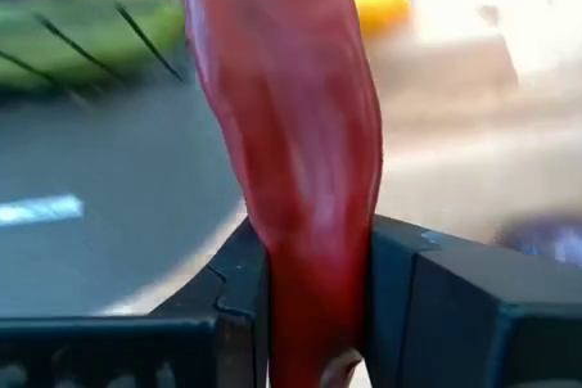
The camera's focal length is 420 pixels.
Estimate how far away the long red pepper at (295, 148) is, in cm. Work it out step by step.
Physical span ≈ 3.0 cm
Opposite edges: (232, 164), (380, 128)
Apparent span = √((380 − 232)² + (164 − 128)²) = 152 px
Distance = focal length × physical span ÷ apparent span = 420 × 3.0 ÷ 152 = 8.3 cm
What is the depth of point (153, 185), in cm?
25.2
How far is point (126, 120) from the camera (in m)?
0.262
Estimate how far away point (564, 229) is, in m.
0.195
